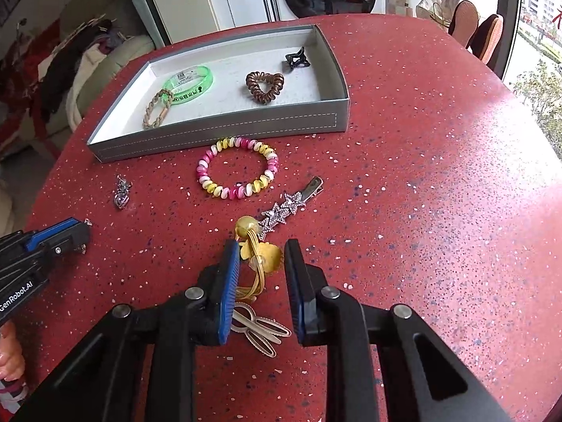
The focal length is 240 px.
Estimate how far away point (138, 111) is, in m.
0.312
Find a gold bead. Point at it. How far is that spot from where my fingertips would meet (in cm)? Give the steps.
Where the fingertips would meet: pixel (262, 253), depth: about 12.9 cm
Gold bead: pixel (245, 224), depth: about 13.6 cm
Ahead = object depth - fingertip depth = 13.6 - 12.9 = 0.7 cm
Right of the fingertips: about -0.9 cm
Down from the fingertips: about -1.6 cm
Distance = sqrt(ahead^2 + right^2 + down^2) = sqrt(0.7^2 + (-0.9)^2 + (-1.6)^2) = 2.0 cm
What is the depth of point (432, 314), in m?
0.108
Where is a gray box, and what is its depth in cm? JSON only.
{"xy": [322, 102], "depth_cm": 18.1}
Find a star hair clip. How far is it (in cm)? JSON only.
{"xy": [296, 200], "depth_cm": 16.7}
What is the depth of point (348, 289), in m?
0.133
